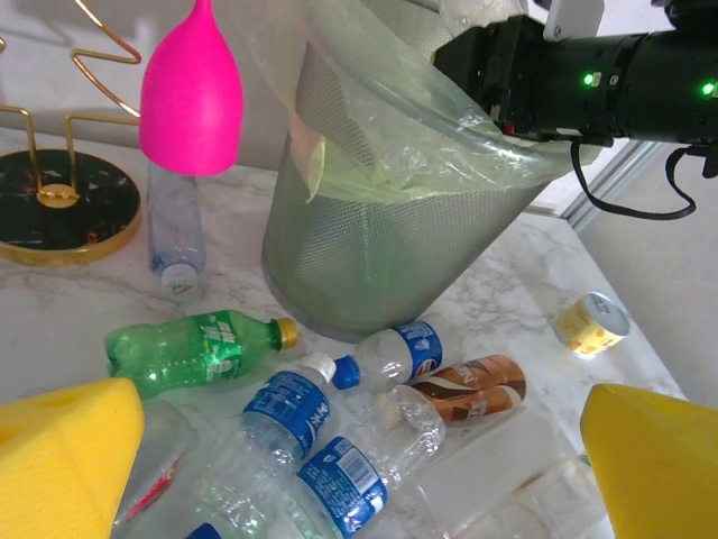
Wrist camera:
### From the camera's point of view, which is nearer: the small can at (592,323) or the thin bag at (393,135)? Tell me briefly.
The thin bag is closer.

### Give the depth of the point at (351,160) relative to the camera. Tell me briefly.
That's 30.8 centimetres.

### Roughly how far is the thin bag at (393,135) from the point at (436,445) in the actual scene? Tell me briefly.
About 25.7 centimetres, straight-line.

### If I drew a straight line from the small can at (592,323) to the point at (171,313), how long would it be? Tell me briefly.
Roughly 52.3 centimetres.

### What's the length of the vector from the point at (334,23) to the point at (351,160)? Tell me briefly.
Roughly 8.6 centimetres in a straight line.

